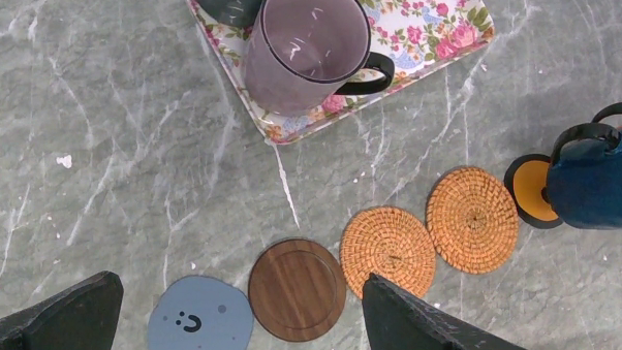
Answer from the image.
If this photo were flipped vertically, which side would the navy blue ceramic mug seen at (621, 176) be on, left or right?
Right
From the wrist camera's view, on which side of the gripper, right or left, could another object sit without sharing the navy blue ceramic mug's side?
Left
